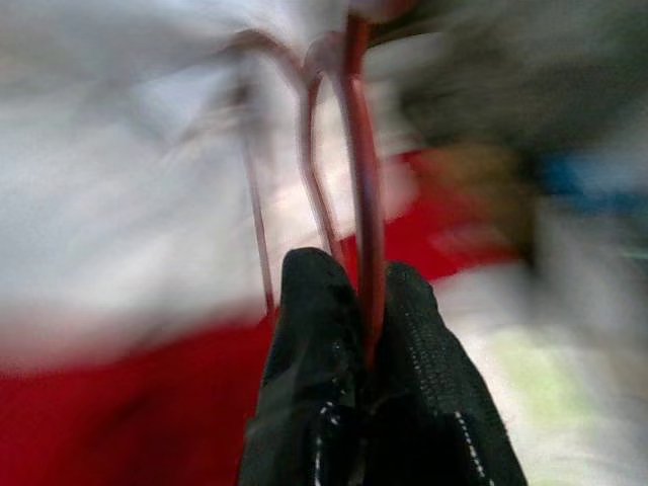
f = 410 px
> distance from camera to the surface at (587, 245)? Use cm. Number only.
101.5
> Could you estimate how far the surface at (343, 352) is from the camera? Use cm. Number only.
6.1
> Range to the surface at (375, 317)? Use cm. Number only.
6.8
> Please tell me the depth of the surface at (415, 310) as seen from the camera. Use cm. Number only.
6.9
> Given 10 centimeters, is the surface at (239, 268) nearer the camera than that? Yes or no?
No.
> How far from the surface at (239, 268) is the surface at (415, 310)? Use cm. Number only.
19.3
